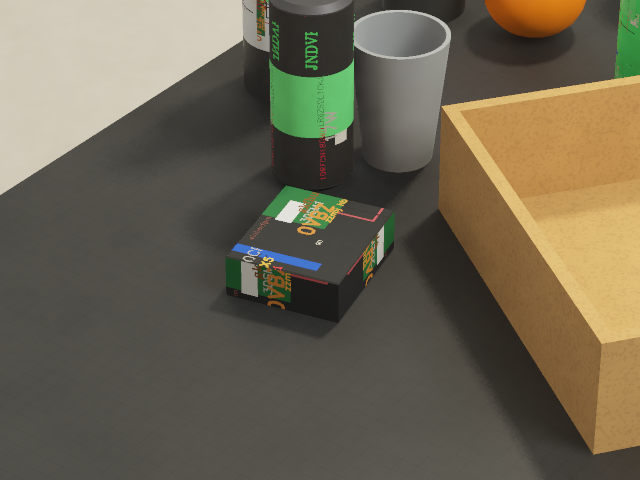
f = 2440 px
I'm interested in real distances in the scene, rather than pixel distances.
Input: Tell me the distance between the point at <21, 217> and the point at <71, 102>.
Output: 144 cm
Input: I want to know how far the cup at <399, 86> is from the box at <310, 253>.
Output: roughly 15 cm
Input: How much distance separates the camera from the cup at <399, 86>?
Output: About 154 cm.
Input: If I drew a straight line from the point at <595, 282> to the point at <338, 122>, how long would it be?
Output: Looks like 19 cm.
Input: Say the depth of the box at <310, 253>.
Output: It's 145 cm away.
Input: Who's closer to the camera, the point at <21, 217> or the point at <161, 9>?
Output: The point at <21, 217>.
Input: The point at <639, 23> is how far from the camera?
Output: About 155 cm from the camera.
